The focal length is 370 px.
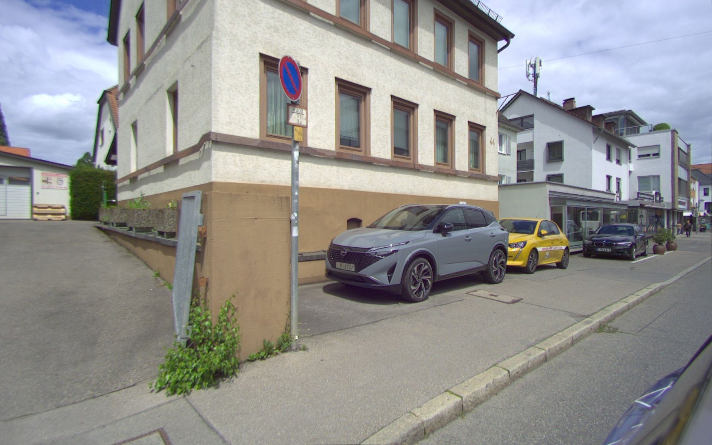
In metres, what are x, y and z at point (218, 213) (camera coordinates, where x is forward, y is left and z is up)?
(3.36, 1.21, 0.04)

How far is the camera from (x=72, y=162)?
1898cm

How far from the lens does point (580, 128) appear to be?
1176 inches

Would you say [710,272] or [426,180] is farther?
[710,272]

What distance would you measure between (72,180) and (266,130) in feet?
55.3

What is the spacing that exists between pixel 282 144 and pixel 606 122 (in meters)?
37.4

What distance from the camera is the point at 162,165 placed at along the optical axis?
8.79 meters

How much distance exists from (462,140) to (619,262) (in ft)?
24.0

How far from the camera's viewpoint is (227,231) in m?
3.41

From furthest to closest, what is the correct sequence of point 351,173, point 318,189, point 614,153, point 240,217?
point 614,153
point 351,173
point 318,189
point 240,217

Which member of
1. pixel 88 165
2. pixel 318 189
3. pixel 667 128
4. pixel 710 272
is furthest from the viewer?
pixel 667 128

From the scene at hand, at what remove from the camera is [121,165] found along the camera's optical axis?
494 inches

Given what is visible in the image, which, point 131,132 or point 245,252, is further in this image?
point 131,132

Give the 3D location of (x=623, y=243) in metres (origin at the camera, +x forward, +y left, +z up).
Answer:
(14.35, -10.63, -0.95)

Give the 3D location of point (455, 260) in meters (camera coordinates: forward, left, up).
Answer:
(6.61, -1.88, -0.72)

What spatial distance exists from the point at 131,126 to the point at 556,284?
490 inches

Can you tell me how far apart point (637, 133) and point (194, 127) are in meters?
48.5

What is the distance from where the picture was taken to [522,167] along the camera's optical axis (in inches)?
1299

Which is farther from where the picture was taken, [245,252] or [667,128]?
[667,128]

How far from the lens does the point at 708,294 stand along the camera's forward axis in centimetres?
754

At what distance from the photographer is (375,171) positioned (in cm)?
898

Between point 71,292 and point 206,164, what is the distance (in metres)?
2.77

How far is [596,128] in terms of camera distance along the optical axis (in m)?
29.2
